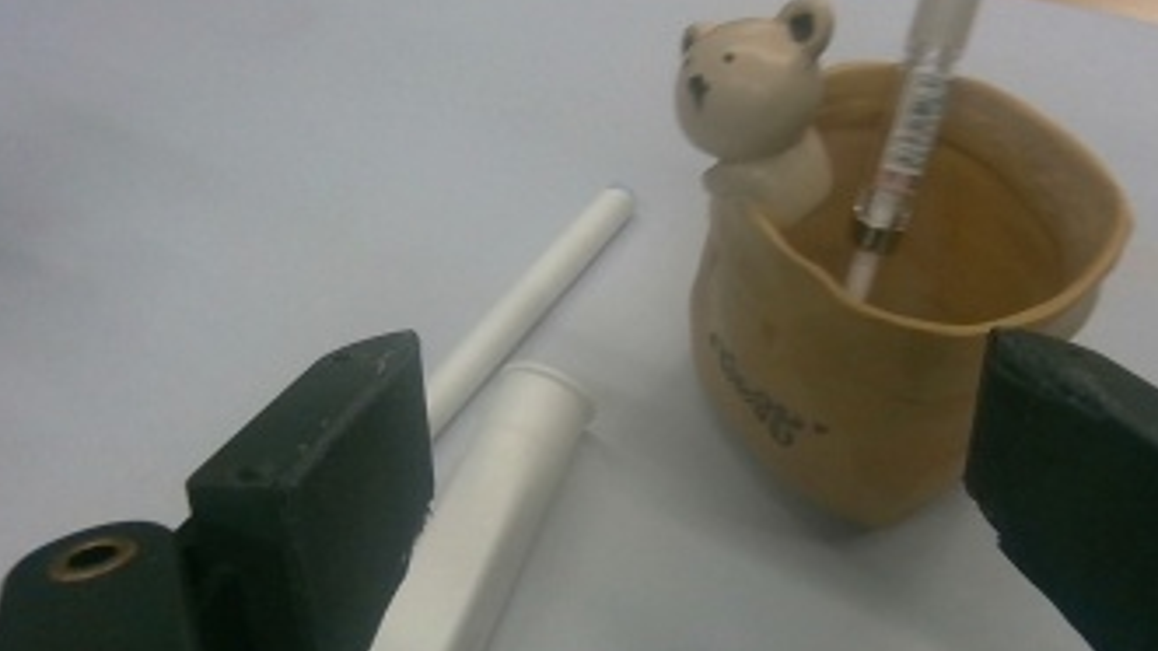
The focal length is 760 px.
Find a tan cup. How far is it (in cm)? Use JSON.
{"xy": [841, 376], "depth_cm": 14.2}
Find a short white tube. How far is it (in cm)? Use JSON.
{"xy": [474, 544], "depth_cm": 16.8}
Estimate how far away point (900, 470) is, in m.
0.16
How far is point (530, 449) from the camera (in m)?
0.18
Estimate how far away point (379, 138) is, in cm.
28.9
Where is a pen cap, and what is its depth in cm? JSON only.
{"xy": [942, 12], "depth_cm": 14.5}
